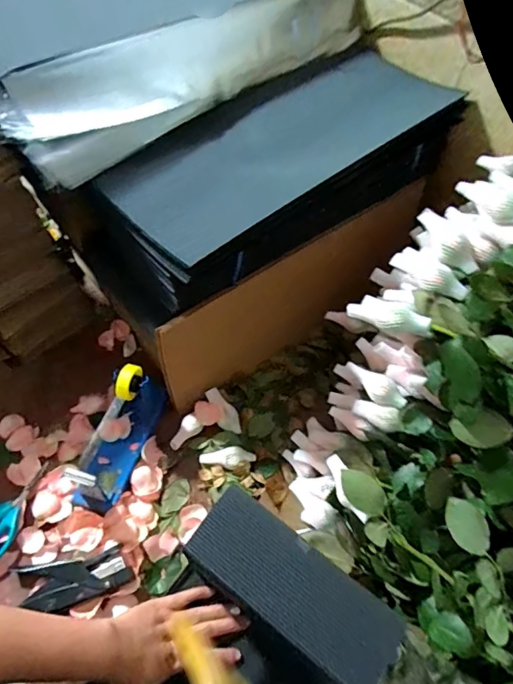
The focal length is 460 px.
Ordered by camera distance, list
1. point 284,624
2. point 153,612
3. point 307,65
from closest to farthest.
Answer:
point 284,624, point 153,612, point 307,65

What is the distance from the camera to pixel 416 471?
1.802 ft

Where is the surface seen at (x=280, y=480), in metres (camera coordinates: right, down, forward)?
(0.036, 0.204, 0.684)

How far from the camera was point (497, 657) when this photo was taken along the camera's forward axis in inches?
19.11

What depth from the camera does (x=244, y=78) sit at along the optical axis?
2.260 ft

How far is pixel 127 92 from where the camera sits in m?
0.603

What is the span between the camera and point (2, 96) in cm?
55.9

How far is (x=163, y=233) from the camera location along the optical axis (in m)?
0.549

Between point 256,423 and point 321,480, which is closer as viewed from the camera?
point 321,480

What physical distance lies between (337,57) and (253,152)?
30.7cm

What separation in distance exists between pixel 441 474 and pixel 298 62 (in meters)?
0.662

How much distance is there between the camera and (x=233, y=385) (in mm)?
788

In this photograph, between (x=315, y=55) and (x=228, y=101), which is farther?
(x=315, y=55)

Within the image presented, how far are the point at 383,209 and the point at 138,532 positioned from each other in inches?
24.93

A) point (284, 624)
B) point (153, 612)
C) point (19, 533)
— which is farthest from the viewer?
point (19, 533)

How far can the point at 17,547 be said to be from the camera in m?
0.632

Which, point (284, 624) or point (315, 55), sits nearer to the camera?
point (284, 624)

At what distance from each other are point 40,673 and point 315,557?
0.908ft

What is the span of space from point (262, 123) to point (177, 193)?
180 millimetres

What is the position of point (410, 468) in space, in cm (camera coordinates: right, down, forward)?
(18.3, 15.1, 55.4)

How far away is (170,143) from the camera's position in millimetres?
604

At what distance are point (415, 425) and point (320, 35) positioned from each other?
2.152 feet

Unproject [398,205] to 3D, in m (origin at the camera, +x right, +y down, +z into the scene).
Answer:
(0.244, -0.236, 0.799)
